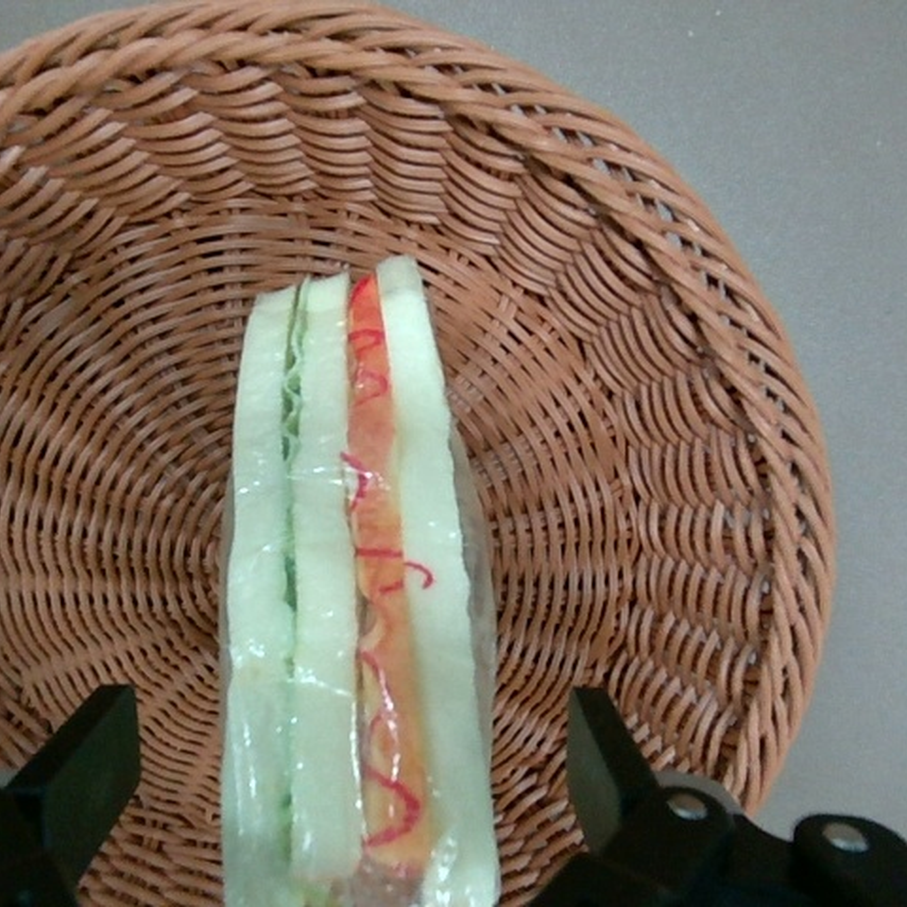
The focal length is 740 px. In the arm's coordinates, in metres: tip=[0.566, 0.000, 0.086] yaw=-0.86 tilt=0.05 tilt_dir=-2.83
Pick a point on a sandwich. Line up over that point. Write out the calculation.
Sandwich: pixel (352, 605)
Spot straight below the gripper: (358, 698)
Error right in the image: about 0.000 m
Error up in the image: about 0.028 m
Image right, in the arm's axes = (cos(yaw), sin(yaw)) = (cos(-0.86), sin(-0.86)) = (0.652, -0.758)
Image up, in the arm's axes = (-sin(yaw), cos(yaw)) = (0.758, 0.652)
Move = error right * image right + error up * image up = 0.000 * (0.652, -0.758) + 0.028 * (0.758, 0.652) = (0.021, 0.018) m
Goal = tip + move = (0.566, 0.000) + (0.021, 0.018) = (0.587, 0.018) m
Length of the move = sqrt(0.021^2 + 0.018^2) = 0.028 m
Lined up to begin with (within 0.02 m)? 0.028 >= 0.02, so no
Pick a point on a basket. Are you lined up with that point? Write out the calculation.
Basket: pixel (31, 475)
Spot straight below the gripper: (358, 698)
Error right in the image: about -0.108 m
Error up in the image: about 0.035 m
Image right, in the arm's axes = (cos(yaw), sin(yaw)) = (cos(-0.86), sin(-0.86)) = (0.652, -0.758)
Image up, in the arm's axes = (-sin(yaw), cos(yaw)) = (0.758, 0.652)
Move = error right * image right + error up * image up = -0.108 * (0.652, -0.758) + 0.035 * (0.758, 0.652) = (-0.044, 0.105) m
Goal = tip + move = (0.566, 0.000) + (-0.044, 0.105) = (0.522, 0.105) m
Length of the move = sqrt((-0.044)^2 + 0.105^2) = 0.114 m
Lined up (within 0.02 m)? 0.114 >= 0.02, so no
